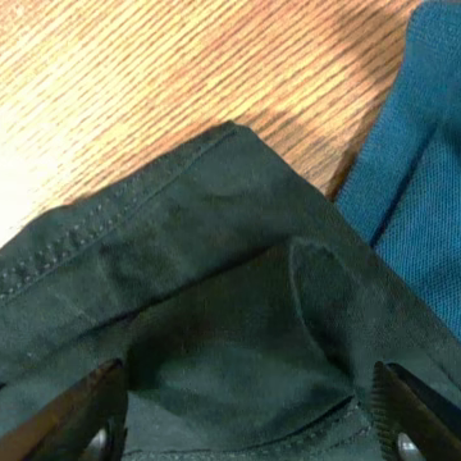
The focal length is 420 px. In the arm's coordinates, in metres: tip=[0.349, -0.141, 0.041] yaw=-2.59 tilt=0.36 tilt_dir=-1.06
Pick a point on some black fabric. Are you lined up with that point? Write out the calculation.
Black fabric: at (201, 275)
Going straight down, the gripper lands at: (257, 356)
Error right in the image: about -0.016 m
Error up in the image: about 0.019 m
Image right, in the arm's axes = (cos(yaw), sin(yaw)) = (cos(-2.59), sin(-2.59)) = (-0.852, -0.524)
Image up, in the arm's axes = (-sin(yaw), cos(yaw)) = (0.524, -0.852)
Move = error right * image right + error up * image up = -0.016 * (-0.852, -0.524) + 0.019 * (0.524, -0.852) = (0.024, -0.008) m
New position = tip + move = (0.349, -0.141) + (0.024, -0.008) = (0.373, -0.149) m
Length of the move = sqrt(0.024^2 + (-0.008)^2) = 0.025 m
Lined up (within 0.02 m)? 0.025 >= 0.02, so no
